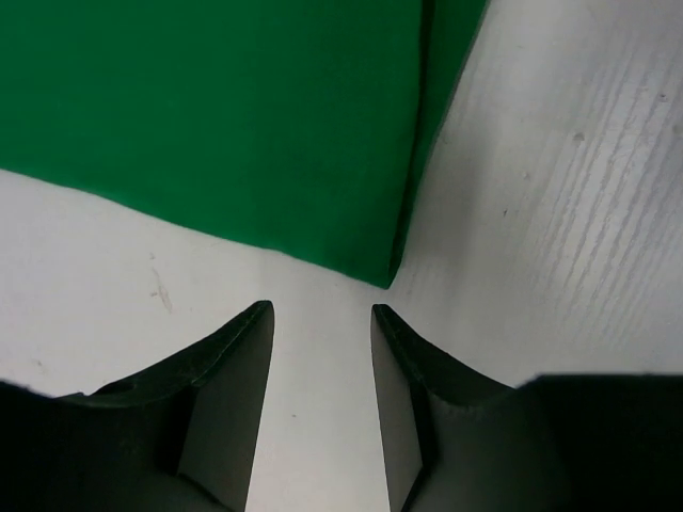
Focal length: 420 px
Range to the spot at (337, 127)? Answer: 6.6in
Does the camera see the spot at (78, 123) at a greater distance than the spot at (453, 118)? Answer: yes
How far into the scene is the spot at (213, 399), counting from the camera? Answer: 3.2in
Tell me: the spot at (235, 144) or the spot at (635, 237), which is nearer the camera? Answer: the spot at (635, 237)
What's the camera depth reading for the spot at (333, 336)? Answer: 8.3in
Estimate the real-world distance between the spot at (635, 237) and the spot at (337, 127). Answer: 4.6in
